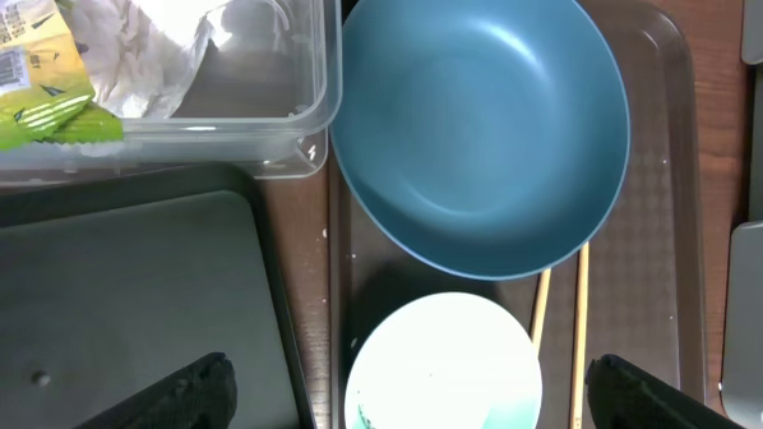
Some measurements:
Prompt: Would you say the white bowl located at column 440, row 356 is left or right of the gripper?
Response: right

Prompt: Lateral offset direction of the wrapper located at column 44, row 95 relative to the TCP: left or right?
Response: left

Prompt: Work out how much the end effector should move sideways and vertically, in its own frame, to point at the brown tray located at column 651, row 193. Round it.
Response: 20 cm right and 5 cm down

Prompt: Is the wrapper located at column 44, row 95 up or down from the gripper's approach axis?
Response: up

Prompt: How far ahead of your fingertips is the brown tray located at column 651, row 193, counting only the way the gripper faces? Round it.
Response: approximately 25 cm

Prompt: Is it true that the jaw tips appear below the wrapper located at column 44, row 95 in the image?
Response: yes

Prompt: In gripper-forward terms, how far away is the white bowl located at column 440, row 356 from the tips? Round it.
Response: approximately 14 cm

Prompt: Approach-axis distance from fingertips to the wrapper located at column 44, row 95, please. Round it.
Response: approximately 7 cm

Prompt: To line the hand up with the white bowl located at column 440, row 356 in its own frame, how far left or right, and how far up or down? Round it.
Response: 2 cm right and 12 cm down

